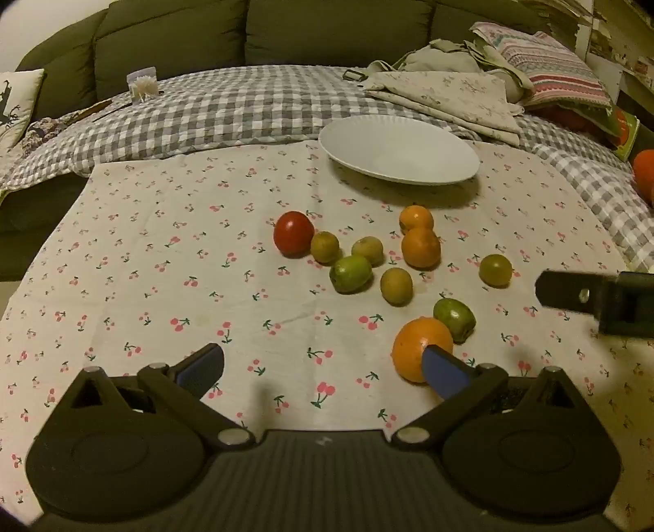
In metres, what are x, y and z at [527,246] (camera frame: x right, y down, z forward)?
(0.230, -0.031, 0.286)

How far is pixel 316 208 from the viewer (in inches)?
12.55

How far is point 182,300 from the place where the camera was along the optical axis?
0.239 metres

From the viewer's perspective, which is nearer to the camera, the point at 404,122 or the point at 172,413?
the point at 172,413

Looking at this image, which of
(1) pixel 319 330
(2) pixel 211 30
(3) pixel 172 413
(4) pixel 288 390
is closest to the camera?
(3) pixel 172 413

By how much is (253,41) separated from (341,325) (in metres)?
0.934

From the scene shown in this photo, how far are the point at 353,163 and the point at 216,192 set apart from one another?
17.4cm

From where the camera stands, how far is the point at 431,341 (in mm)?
173

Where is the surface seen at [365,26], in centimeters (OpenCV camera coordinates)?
(12.6, -73.3, 67.2)

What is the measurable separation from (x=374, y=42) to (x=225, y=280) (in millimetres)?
851

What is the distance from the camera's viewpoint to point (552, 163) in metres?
0.385

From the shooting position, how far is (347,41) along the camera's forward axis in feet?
2.295

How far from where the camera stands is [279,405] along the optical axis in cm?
18.0

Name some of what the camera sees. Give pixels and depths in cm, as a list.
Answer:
- cherry-print cloth (164, 266): 26.7 cm
- green fruit (455, 313): 20.4 cm
- red tomato (293, 232): 25.8 cm
- white plate (399, 149): 41.2 cm

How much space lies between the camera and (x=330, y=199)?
331 millimetres

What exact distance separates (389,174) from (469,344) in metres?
0.245

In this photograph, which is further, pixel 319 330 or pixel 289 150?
pixel 289 150

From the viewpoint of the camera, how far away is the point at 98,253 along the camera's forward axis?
279 mm
